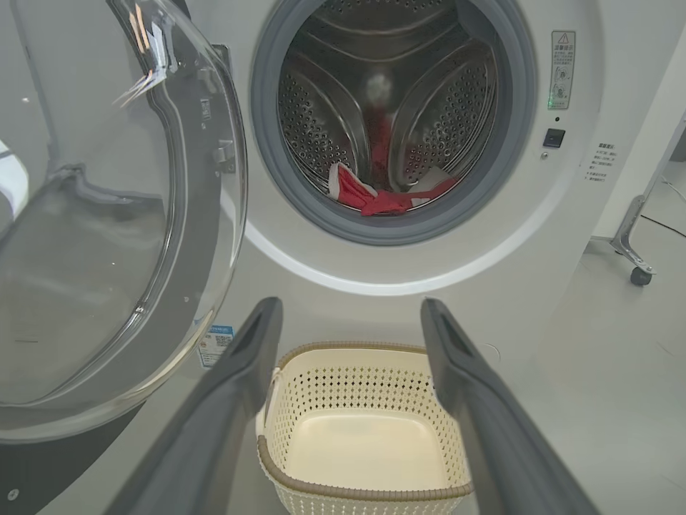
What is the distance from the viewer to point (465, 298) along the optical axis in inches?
19.21

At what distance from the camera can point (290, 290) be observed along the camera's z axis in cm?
49.7

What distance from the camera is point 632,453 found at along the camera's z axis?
0.53 metres

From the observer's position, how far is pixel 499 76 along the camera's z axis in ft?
1.20

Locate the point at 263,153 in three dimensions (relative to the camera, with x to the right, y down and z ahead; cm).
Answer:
(-9.3, -12.1, 41.2)

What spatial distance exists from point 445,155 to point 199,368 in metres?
0.60

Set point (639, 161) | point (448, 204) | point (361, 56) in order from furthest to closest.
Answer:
point (639, 161) > point (361, 56) > point (448, 204)

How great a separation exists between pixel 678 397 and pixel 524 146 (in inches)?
24.73

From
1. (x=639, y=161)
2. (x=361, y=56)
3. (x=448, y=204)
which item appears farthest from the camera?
(x=639, y=161)

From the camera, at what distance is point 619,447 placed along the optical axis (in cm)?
53.4

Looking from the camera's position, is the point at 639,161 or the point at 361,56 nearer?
the point at 361,56

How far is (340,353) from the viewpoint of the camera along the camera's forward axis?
515 mm

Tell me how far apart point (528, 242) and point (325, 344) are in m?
0.31

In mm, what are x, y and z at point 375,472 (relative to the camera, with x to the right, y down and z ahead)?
(44, 292, 480)

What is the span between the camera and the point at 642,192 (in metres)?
0.97

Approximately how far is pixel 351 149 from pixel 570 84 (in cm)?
44.3

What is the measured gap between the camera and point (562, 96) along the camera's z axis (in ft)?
1.18

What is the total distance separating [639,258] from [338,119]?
96.3cm

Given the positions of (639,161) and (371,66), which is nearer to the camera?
(371,66)

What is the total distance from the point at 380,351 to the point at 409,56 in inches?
19.24

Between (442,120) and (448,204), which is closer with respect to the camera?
(448,204)

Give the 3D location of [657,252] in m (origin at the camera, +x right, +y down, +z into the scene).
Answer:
(1.064, -0.015, 1.129)

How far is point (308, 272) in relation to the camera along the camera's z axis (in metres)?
0.49
